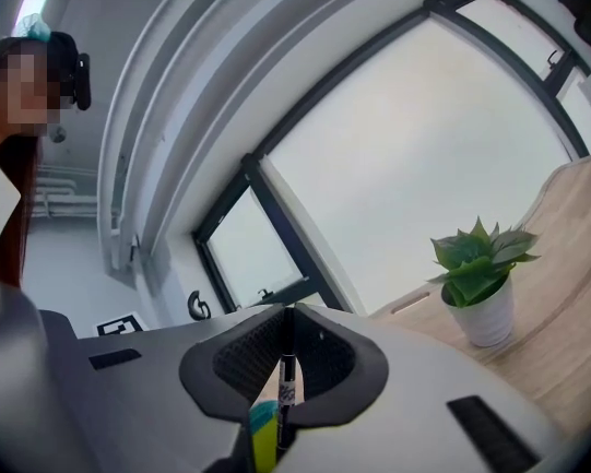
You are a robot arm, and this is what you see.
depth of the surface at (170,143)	31 in.
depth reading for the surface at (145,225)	48 in.
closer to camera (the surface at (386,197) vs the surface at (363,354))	The surface at (363,354).
